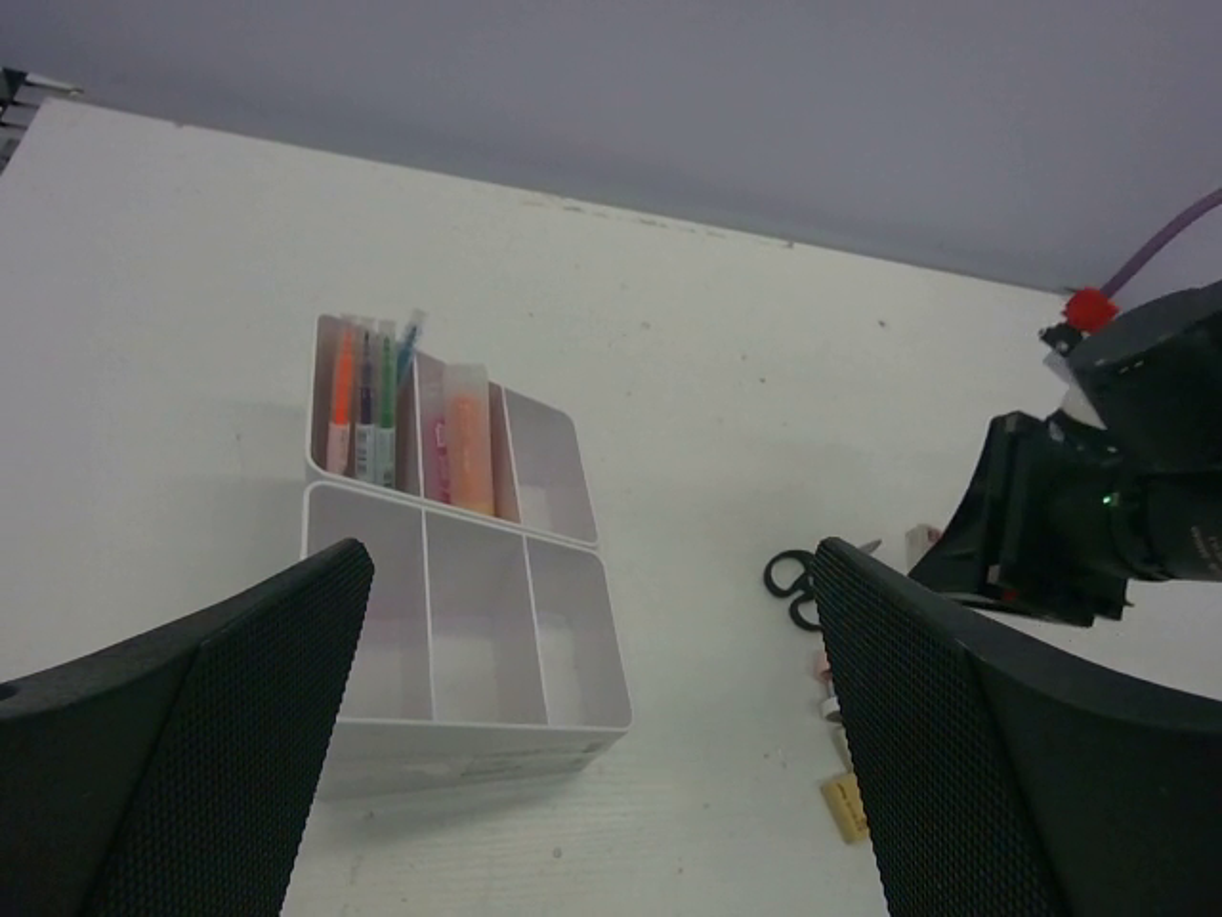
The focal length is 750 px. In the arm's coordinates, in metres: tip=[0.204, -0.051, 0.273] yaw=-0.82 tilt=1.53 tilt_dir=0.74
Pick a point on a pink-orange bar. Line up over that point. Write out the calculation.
Pink-orange bar: at (464, 451)
Spot straight below the gripper: (433, 863)
Error right in the picture ≈ -0.019 m (measured parallel to the ground, though from here the point appears right of the landing spot)
Error up in the picture ≈ 0.173 m
Picture right, in the arm's axes = (cos(yaw), sin(yaw)) = (cos(-0.82), sin(-0.82)) = (0.682, -0.731)
Picture up, in the arm's axes = (-sin(yaw), cos(yaw)) = (0.731, 0.682)
Move = error right * picture right + error up * picture up = -0.019 * (0.682, -0.731) + 0.173 * (0.731, 0.682) = (0.114, 0.132) m
Goal = tip + move = (0.204, -0.051) + (0.114, 0.132) = (0.318, 0.081) m
Distance to move = sqrt(0.114^2 + 0.132^2) = 0.174 m
Lined up to begin with (within 0.02 m)? 0.174 >= 0.02, so no
